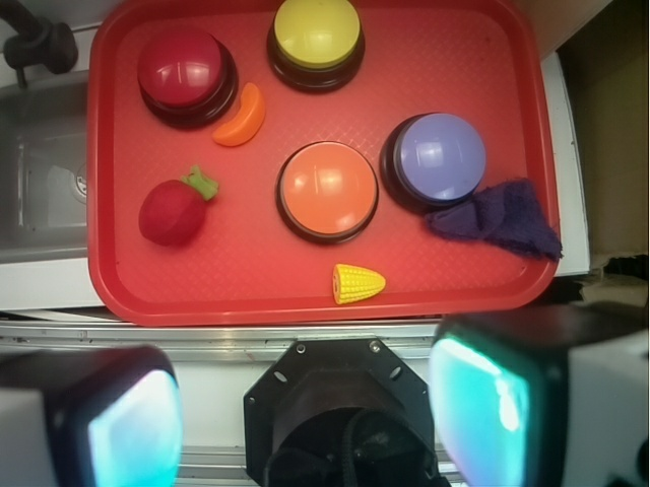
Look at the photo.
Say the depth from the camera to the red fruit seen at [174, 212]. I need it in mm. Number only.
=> 253
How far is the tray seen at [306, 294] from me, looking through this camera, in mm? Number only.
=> 290
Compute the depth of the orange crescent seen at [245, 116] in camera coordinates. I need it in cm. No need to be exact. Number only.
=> 28
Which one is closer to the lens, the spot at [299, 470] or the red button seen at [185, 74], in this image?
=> spot at [299, 470]
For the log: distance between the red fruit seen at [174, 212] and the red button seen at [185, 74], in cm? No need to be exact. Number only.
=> 11
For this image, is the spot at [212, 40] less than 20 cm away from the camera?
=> nope
